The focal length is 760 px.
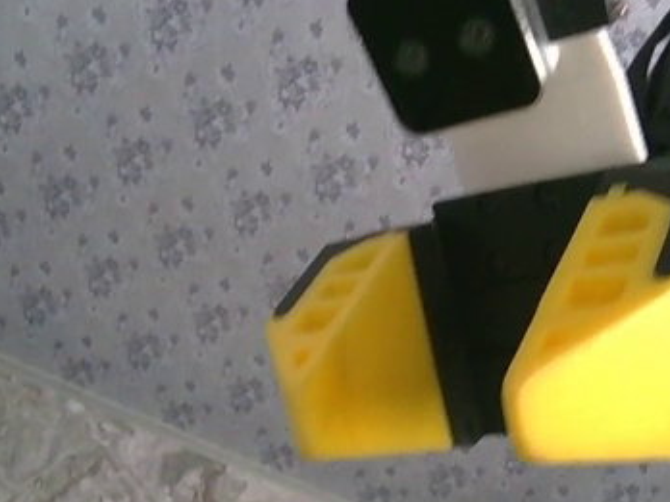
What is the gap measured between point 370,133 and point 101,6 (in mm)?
249

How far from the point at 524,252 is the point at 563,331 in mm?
72

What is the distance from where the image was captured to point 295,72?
661 mm

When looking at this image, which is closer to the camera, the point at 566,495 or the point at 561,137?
the point at 561,137

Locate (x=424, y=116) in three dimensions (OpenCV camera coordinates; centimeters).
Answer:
(2.4, -3.5, 20.1)

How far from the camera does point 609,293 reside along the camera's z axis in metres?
0.131

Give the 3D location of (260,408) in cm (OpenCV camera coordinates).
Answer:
(-7.8, 16.9, 80.5)

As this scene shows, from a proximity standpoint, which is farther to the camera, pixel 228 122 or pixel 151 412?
pixel 151 412

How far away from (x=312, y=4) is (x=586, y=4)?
49.0cm

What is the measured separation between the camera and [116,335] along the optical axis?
804mm

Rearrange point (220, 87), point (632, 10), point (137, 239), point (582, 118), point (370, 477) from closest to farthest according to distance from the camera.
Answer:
point (582, 118) → point (632, 10) → point (220, 87) → point (137, 239) → point (370, 477)

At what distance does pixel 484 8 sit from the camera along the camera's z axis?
0.179 metres

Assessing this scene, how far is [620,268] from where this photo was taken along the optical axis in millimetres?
135

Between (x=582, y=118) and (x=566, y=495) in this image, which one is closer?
(x=582, y=118)

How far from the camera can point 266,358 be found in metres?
0.779

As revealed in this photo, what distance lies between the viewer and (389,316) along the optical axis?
17.7 centimetres

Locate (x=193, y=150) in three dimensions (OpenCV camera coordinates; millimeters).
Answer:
(-126, -89, 707)

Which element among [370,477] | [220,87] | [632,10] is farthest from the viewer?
[370,477]

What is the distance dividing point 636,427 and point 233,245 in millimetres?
633

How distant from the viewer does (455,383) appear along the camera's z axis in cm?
19.9

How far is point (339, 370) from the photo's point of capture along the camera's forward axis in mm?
156

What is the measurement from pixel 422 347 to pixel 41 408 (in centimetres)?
62.7

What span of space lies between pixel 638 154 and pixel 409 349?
7.5 cm
